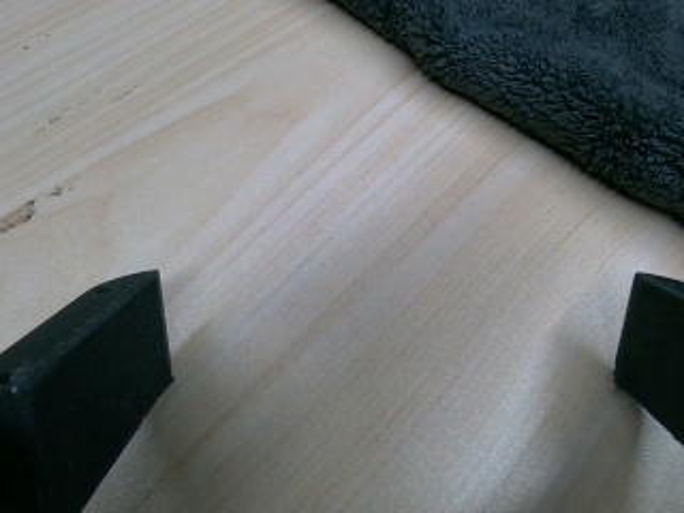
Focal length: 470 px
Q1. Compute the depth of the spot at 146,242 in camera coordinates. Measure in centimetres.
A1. 11.3 centimetres

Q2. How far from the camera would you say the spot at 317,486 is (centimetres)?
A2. 8.9 centimetres

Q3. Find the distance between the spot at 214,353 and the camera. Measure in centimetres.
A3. 10.0 centimetres

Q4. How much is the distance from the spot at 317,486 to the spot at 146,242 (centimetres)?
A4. 6.8 centimetres

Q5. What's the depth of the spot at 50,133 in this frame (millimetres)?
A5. 129 millimetres

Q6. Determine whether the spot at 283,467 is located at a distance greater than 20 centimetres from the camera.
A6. no

